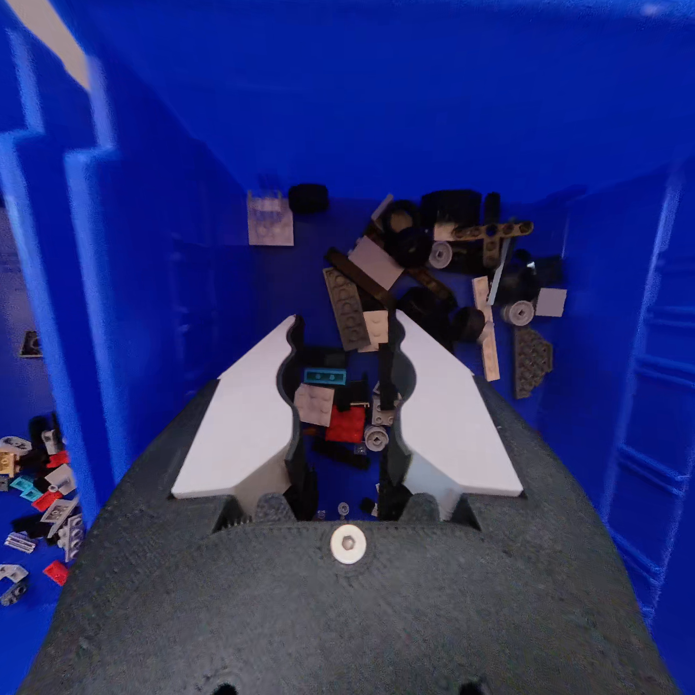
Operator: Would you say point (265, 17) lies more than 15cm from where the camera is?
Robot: No
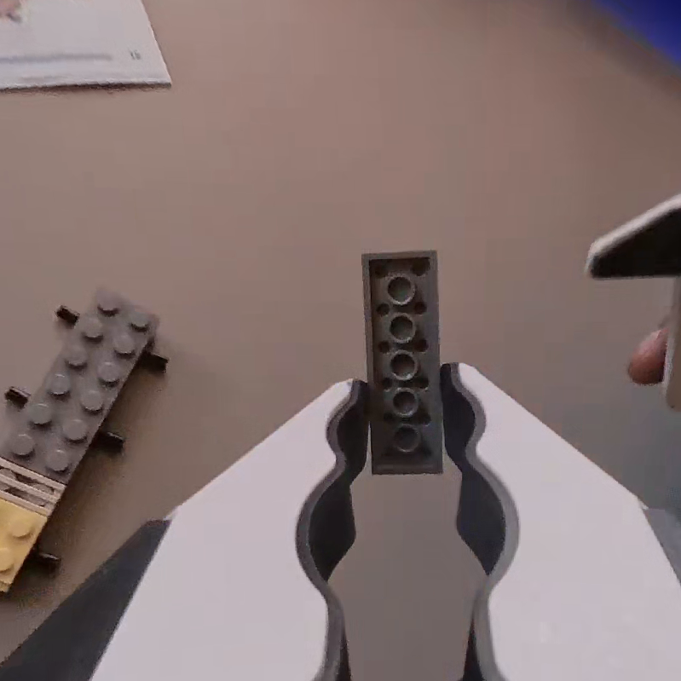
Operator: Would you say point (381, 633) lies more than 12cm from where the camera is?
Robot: Yes
